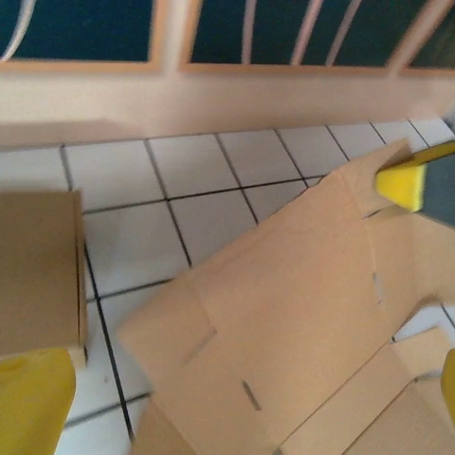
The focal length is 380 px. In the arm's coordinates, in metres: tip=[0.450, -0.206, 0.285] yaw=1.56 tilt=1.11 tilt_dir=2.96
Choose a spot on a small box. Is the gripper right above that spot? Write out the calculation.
Small box: pixel (11, 261)
Spot straight below the gripper: below the picture
Offset right in the picture ≈ -0.134 m
Offset up in the picture ≈ 0.130 m
Picture right, in the arm's axes = (cos(yaw), sin(yaw)) = (cos(1.56), sin(1.56)) = (0.011, 1.000)
Picture up, in the arm's axes = (-sin(yaw), cos(yaw)) = (-1.000, 0.011)
Move = offset right * picture right + offset up * picture up = -0.134 * (0.011, 1.000) + 0.130 * (-1.000, 0.011) = (-0.131, -0.133) m
Goal = tip + move = (0.450, -0.206) + (-0.131, -0.133) = (0.319, -0.339) m
Distance to move = sqrt((-0.131)^2 + (-0.133)^2) = 0.187 m
Lined up (within 0.02 m)? 0.187 >= 0.02, so no
